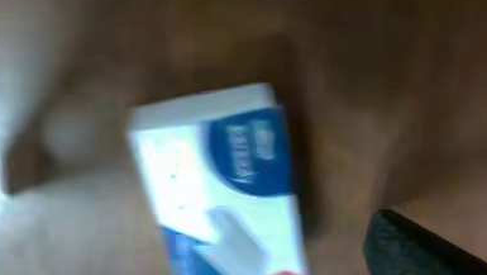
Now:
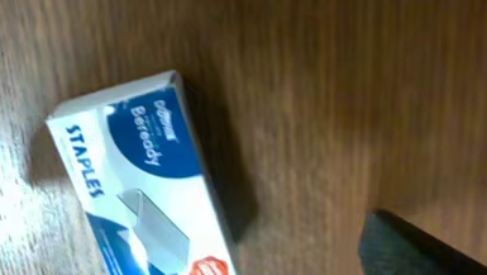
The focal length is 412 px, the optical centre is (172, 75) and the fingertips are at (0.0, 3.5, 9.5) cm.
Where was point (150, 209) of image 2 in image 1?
[234, 227]
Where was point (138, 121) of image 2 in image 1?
[235, 140]
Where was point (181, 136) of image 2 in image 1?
[279, 157]
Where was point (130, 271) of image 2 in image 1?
out of view
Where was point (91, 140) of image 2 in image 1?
[180, 155]
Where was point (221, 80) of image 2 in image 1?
[307, 94]
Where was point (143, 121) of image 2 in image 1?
[241, 140]
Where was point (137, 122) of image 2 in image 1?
[232, 140]
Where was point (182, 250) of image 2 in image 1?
[260, 265]
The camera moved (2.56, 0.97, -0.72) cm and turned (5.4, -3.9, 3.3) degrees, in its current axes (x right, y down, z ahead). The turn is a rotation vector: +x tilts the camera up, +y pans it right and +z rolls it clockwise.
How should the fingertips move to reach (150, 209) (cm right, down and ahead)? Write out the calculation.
In image 1: (234, 227)
Lens distortion: small
Corrected for the turn = (234, 227) rotated by (-5.4, 3.9, -3.3) degrees = (277, 270)
Shift in x = 277 - 150 = 127 px
Pixels from centre = 277 - 172 = 105 px
Depth = (focal length · move right - pixels from centre · move ahead) / shift = (412 · 2.56 - 105 · (-0.72)) / 127 = (1054.72 - (-75.6)) / 127 = 1130.32 / 127 = 8.9 cm
Right of the camera = (x - centre x) · depth / focal length = (150 - 172) · 8.9 / 412 = -0.5 cm
Down from the camera = (y - centre y) · depth / focal length = (209 - 75) · 8.9 / 412 = 2.9 cm
Offset = (right, down, depth) - fingertips = (-0.5, 2.9, 8.9) - (0.0, 3.5, 9.5) = (-0.5, -0.6, -0.6) cm
If I closed now, would that point be between the fingertips? yes
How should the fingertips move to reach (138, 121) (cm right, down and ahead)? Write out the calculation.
In image 1: (235, 140)
Lens distortion: small
Corrected for the turn = (235, 140) rotated by (-5.4, 3.9, -3.3) degrees = (270, 177)
Shift in x = 270 - 138 = 132 px
Pixels from centre = 270 - 172 = 98 px
Depth = (focal length · move right - pixels from centre · move ahead) / shift = (412 · 2.56 - 98 · (-0.72)) / 132 = (1054.72 - (-70.56)) / 132 = 1125.28 / 132 = 8.5 cm
Right of the camera = (x - centre x) · depth / focal length = (138 - 172) · 8.5 / 412 = -0.7 cm
Down from the camera = (y - centre y) · depth / focal length = (121 - 75) · 8.5 / 412 = 0.9 cm
Offset = (right, down, depth) - fingertips = (-0.7, 0.9, 8.5) - (0.0, 3.5, 9.5) = (-0.7, -2.6, -1.0) cm
If I closed now, would that point be between the fingertips? no
